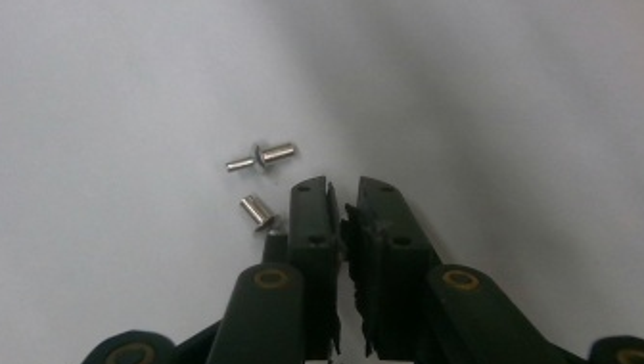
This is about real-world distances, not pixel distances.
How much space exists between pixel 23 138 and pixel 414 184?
114mm

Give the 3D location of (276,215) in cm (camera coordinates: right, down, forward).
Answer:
(-1.3, 1.0, 11.8)

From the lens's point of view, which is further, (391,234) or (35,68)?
(35,68)

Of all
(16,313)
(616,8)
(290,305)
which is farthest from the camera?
(616,8)

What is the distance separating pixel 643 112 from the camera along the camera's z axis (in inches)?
5.03

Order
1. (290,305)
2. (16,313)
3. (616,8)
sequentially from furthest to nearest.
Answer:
(616,8) > (16,313) > (290,305)

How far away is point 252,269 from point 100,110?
0.078 metres

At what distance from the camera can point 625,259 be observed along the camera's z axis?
0.401ft

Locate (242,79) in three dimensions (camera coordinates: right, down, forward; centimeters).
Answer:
(-2.4, -3.0, 12.2)

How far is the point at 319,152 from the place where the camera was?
12.1cm

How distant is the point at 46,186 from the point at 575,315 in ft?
0.507

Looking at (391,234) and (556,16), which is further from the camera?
(556,16)

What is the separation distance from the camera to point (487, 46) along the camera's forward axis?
0.419 ft

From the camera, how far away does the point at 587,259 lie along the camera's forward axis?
0.122m

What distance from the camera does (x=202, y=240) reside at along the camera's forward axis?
11.6 centimetres

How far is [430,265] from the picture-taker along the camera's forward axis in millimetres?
74

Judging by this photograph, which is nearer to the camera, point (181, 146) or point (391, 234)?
point (391, 234)

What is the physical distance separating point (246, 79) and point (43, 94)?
2.36 inches

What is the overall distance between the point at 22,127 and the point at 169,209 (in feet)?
0.165

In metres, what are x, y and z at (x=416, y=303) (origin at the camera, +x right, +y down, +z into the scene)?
(0.017, 0.022, 0.074)

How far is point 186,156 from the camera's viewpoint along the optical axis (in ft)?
0.389

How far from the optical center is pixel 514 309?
0.064 m
